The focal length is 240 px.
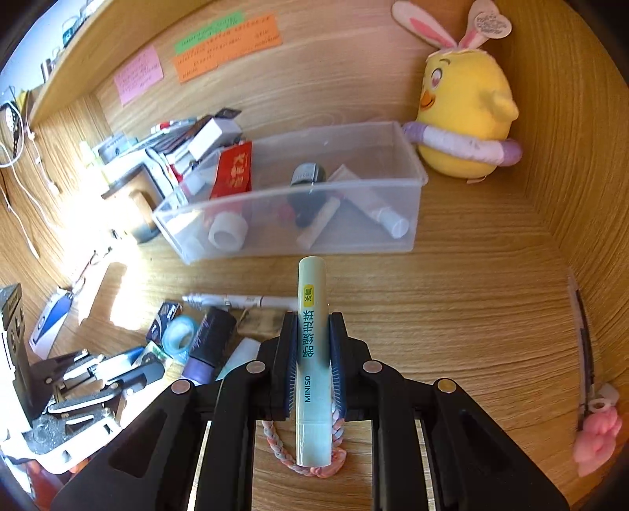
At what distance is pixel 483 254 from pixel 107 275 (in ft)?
1.721

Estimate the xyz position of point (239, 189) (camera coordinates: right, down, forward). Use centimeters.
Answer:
(-8.5, -8.6, 27.7)

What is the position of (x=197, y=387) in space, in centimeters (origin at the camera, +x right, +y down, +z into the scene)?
(-3.9, 4.4, 7.0)

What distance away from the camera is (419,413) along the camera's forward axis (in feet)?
0.202

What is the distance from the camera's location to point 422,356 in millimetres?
140

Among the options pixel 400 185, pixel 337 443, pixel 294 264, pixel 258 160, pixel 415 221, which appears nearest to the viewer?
pixel 337 443

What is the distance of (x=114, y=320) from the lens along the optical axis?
232 millimetres

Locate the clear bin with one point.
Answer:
[315,240]

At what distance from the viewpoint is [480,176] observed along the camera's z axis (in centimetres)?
23.2

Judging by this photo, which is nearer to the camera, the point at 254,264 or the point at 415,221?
the point at 415,221

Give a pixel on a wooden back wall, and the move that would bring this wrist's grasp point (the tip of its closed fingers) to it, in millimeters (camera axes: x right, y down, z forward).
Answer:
[334,87], offset (38, -312, 183)

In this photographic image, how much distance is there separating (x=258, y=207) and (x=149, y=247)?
255 millimetres

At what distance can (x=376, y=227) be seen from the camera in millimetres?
190

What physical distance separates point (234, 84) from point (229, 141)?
10.8cm

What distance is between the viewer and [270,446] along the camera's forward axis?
0.119 metres

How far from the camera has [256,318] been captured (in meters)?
0.181

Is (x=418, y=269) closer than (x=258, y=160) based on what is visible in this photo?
Yes

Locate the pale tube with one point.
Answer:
(313, 354)

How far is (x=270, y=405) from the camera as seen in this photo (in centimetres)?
6.4

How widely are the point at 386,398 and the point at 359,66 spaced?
0.405 metres
